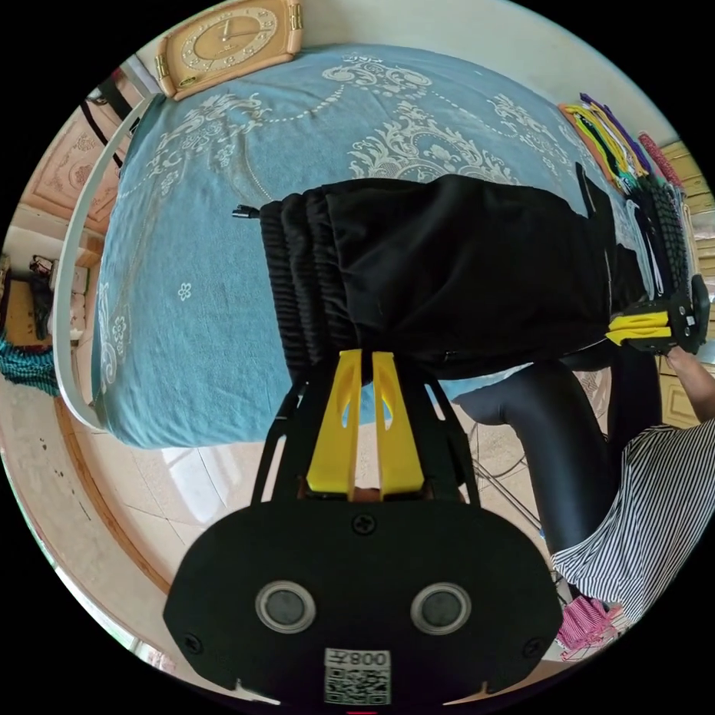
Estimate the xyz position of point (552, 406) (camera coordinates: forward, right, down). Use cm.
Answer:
(28.0, 34.6, 8.7)

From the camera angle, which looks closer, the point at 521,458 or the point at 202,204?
the point at 202,204

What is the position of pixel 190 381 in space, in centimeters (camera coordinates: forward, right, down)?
(27.5, -26.1, 3.6)

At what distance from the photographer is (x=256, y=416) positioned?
0.953 ft

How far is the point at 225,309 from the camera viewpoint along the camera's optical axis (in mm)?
275

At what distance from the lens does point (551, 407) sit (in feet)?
0.927

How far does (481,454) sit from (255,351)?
133.6 centimetres

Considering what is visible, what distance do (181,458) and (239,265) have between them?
1408 mm

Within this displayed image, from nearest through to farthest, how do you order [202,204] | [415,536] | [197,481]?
[415,536] → [202,204] → [197,481]

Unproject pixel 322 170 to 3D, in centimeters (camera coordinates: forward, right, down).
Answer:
(27.0, -5.9, -30.5)

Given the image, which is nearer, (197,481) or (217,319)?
(217,319)

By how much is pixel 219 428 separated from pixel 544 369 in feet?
1.880

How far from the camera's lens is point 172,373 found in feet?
0.889

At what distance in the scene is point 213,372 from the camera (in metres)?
0.278

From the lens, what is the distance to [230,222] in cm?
26.7

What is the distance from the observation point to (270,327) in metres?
0.281

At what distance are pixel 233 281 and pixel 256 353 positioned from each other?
0.113m

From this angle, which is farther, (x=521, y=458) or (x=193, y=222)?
(x=521, y=458)

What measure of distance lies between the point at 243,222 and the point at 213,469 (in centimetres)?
133.4

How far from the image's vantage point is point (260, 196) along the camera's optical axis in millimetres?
268

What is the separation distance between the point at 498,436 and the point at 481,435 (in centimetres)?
13.8

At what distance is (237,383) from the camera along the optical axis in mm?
282

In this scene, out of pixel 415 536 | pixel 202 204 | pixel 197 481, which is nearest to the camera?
pixel 415 536
